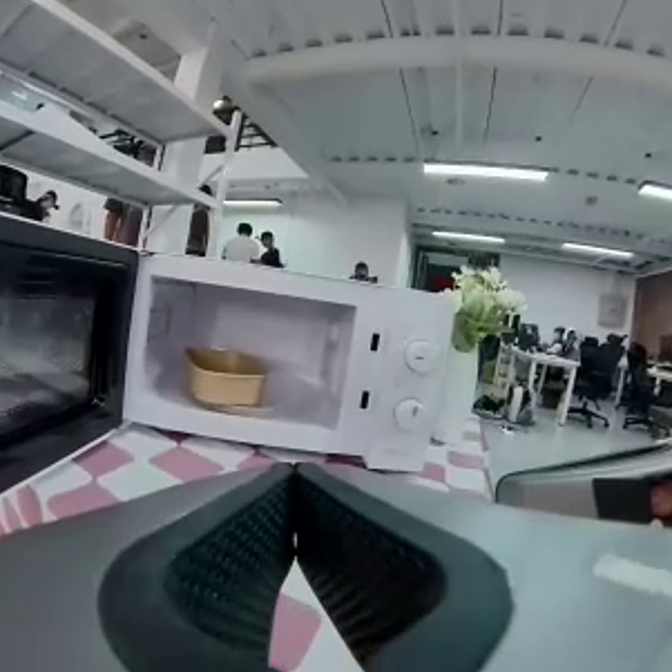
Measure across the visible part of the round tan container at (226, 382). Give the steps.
Physical size ≈ 11.0 cm
Edge pixels: (188, 377), (266, 377)
Size in pixels = 266 - 188 = 78 px
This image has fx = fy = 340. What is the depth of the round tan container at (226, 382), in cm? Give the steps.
Distance from the camera = focal length × physical size / size in pixels = 340 × 11.0 / 78 = 47.9 cm
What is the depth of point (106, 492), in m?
0.286
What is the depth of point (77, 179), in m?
1.464
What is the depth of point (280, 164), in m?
4.479
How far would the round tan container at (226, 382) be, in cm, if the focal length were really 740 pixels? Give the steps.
Distance from the camera = focal length × physical size / size in pixels = 740 × 11.0 / 78 = 104.4 cm
